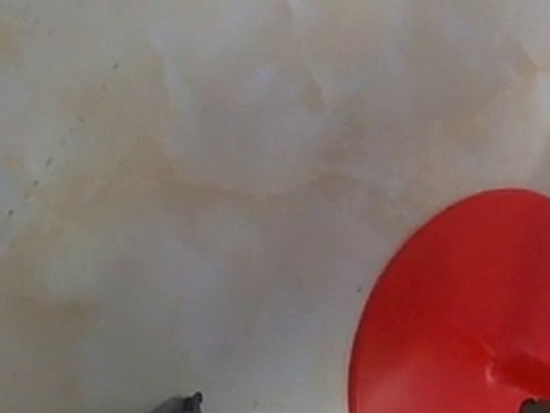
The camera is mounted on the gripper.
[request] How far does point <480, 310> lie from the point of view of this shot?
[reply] The camera is 178 millimeters from point <480, 310>.
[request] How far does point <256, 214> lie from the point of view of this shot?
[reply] The camera is 151 millimeters from point <256, 214>.
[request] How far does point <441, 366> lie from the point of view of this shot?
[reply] The camera is 175 millimeters from point <441, 366>.
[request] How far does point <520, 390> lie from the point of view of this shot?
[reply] The camera is 188 millimeters from point <520, 390>.
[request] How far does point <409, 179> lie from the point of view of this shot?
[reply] The camera is 165 millimeters from point <409, 179>.
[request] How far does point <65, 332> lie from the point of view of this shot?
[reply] The camera is 138 millimeters from point <65, 332>.
